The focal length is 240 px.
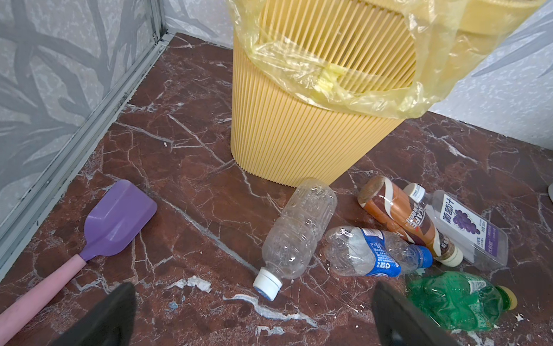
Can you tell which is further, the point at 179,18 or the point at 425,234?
the point at 179,18

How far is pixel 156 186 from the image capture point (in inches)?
13.77

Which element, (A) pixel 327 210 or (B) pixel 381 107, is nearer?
(B) pixel 381 107

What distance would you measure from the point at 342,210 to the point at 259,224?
5.74 inches

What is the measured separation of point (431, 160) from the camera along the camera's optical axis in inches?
20.79

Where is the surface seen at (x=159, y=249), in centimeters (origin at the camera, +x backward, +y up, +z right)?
(-31.2, -9.7, -16.1)

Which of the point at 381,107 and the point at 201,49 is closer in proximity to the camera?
the point at 381,107

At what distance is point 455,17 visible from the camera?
152mm

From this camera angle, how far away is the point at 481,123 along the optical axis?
2.111ft

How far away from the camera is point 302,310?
0.328 meters

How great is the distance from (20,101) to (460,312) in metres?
0.656

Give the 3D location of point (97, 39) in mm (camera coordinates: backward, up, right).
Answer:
(-391, 228, -329)

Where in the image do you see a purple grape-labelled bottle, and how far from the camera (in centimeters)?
(464, 229), 41.2 centimeters

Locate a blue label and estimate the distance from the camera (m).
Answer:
(369,253), 0.335 m

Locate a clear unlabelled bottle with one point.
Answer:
(297,236)

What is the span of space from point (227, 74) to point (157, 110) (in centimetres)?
17.0

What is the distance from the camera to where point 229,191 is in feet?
1.239

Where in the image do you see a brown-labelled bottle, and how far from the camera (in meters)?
(402,218), 0.376 meters

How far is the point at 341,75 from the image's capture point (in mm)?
198

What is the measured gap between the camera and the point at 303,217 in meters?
0.324

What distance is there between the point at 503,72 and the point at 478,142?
0.142 meters

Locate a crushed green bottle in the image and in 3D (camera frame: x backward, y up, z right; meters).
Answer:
(457, 299), at (-0.348, -0.155, 0.238)
